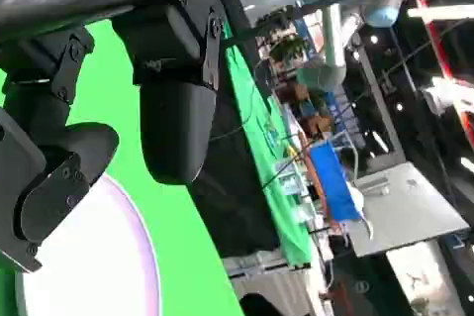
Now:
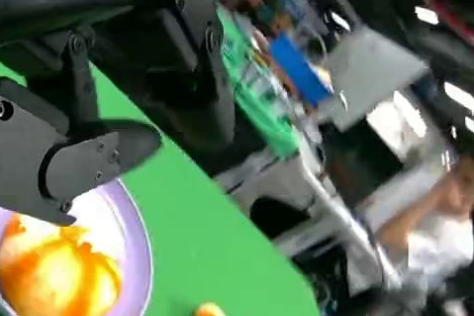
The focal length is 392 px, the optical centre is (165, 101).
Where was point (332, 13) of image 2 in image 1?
[374, 131]
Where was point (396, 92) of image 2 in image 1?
[425, 238]
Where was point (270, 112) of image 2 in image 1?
[294, 214]
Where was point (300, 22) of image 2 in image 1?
[340, 127]
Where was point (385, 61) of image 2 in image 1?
[421, 203]
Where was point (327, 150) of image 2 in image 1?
[335, 272]
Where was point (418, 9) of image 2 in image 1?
[464, 157]
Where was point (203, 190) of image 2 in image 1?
[213, 273]
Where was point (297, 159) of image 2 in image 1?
[305, 272]
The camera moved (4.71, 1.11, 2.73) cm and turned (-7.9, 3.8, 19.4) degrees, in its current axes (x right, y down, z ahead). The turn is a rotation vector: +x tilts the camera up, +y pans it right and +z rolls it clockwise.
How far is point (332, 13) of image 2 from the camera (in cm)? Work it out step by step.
In image 1: (374, 131)
Lens distortion: small
With the camera's turn undone = (374, 131) rotated by (7.9, -3.8, -19.4) degrees = (333, 12)
Disparity in x = 333 - 332 = 1 px, too small to triangulate
Estimated depth: about 542.8 cm
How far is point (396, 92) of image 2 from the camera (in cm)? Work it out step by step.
In image 1: (425, 238)
Lens distortion: small
With the camera's turn undone = (425, 238) rotated by (7.9, -3.8, -19.4) degrees = (404, 94)
Disparity in x = 404 - 396 = 8 px, too small to triangulate
Estimated depth: about 125.7 cm
